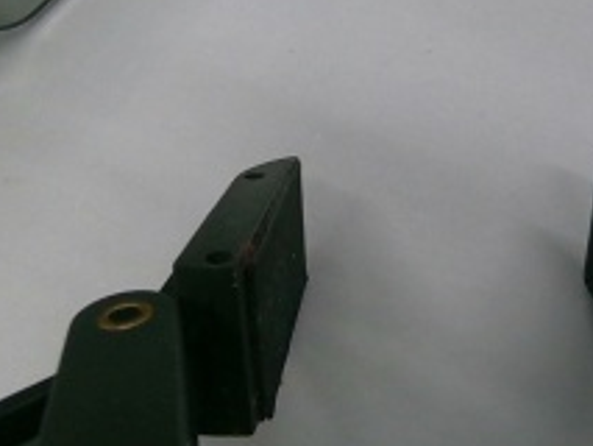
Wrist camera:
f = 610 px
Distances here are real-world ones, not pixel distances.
**How far is the spot at pixel (x=346, y=90) from the spot at pixel (x=385, y=333)? A rough figure will do. Don't use digits.**
five centimetres

**Pick the nearer of the spot at pixel (x=385, y=333) and the spot at pixel (x=346, y=90).**
the spot at pixel (x=385, y=333)

**Guess how far the spot at pixel (x=257, y=157) is from the lens. A rough figure will do. Don't use digits.**
twelve centimetres

**So how far is the spot at pixel (x=257, y=157) from the spot at pixel (x=43, y=358)? A rough figure will do. Don't use digits.**
five centimetres

**camera to the spot at pixel (x=430, y=210) distance pls
A rough figure will do. Don't use digits.**
eleven centimetres

**Tell me how far into the scene the spot at pixel (x=43, y=358) sits, measured from the camera. A rough figure will do. Don't use digits.**
eleven centimetres

